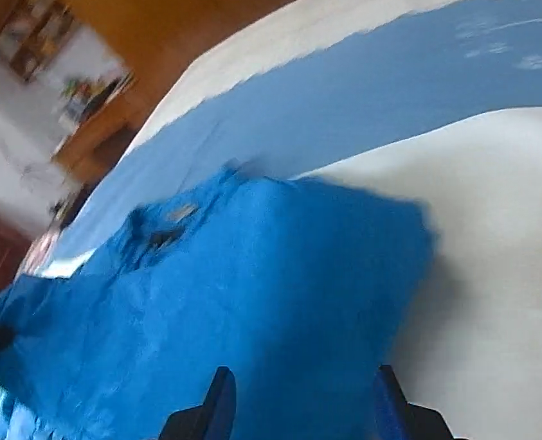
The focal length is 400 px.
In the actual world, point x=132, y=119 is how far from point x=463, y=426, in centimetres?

273 centimetres.

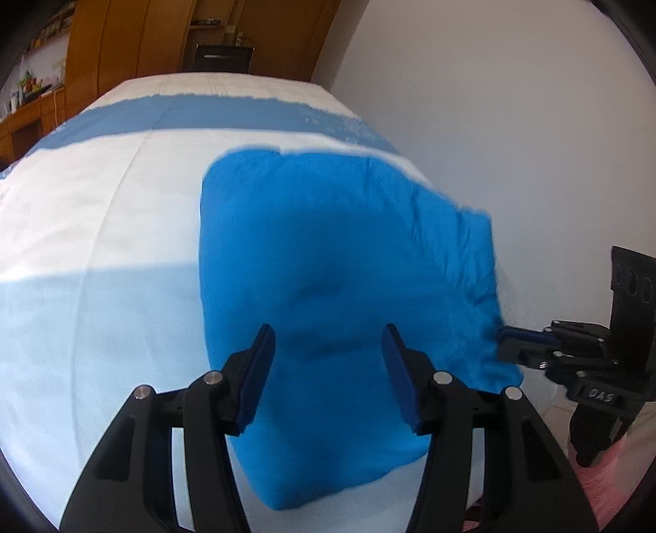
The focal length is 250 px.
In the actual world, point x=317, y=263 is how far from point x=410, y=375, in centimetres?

9 centimetres.

